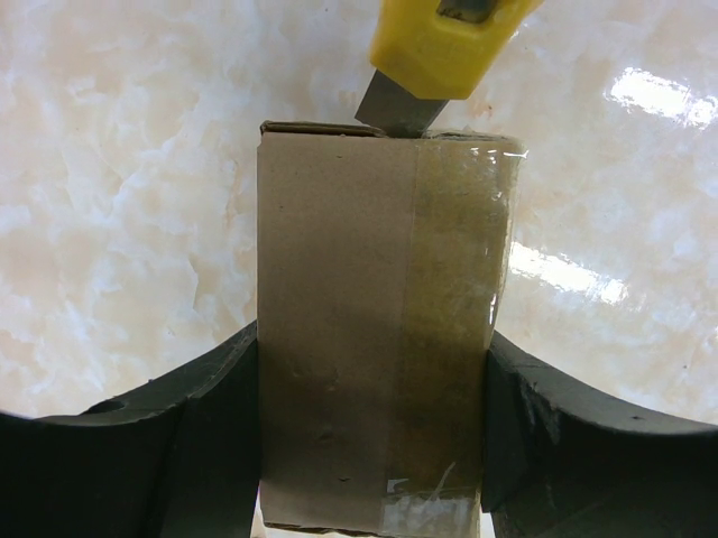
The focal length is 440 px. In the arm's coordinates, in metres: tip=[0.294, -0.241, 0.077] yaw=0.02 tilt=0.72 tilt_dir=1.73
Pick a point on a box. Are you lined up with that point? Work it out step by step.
Box: at (383, 241)
Where the gripper would land if lowered straight down: (367, 326)
Offset right in the picture ≈ 0.009 m
Offset up in the picture ≈ 0.033 m
Picture right, in the arm's axes = (cos(yaw), sin(yaw)) = (cos(0.02), sin(0.02)) = (1.000, 0.020)
Picture up, in the arm's axes = (-sin(yaw), cos(yaw)) = (-0.020, 1.000)
Move = offset right × picture right + offset up × picture up = 0.009 × (1.000, 0.020) + 0.033 × (-0.020, 1.000) = (0.008, 0.033) m
Target = tip + move = (0.294, -0.241) + (0.008, 0.033) = (0.302, -0.208) m
Distance to move = √(0.008² + 0.033²) = 0.034 m
Lined up (within 0.02 m)? 0.034 ≥ 0.02, so no
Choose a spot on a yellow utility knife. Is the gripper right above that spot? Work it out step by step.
Yellow utility knife: at (434, 47)
Where the gripper would land if lowered straight down: (367, 326)
Offset right in the picture ≈ 0.020 m
Offset up in the picture ≈ 0.068 m
Picture right, in the arm's axes = (cos(yaw), sin(yaw)) = (cos(0.02), sin(0.02)) = (1.000, 0.020)
Picture up, in the arm's axes = (-sin(yaw), cos(yaw)) = (-0.020, 1.000)
Move = offset right × picture right + offset up × picture up = 0.020 × (1.000, 0.020) + 0.068 × (-0.020, 1.000) = (0.019, 0.068) m
Target = tip + move = (0.294, -0.241) + (0.019, 0.068) = (0.313, -0.173) m
Distance to move = √(0.019² + 0.068²) = 0.071 m
Lined up (within 0.02 m)? 0.071 ≥ 0.02, so no
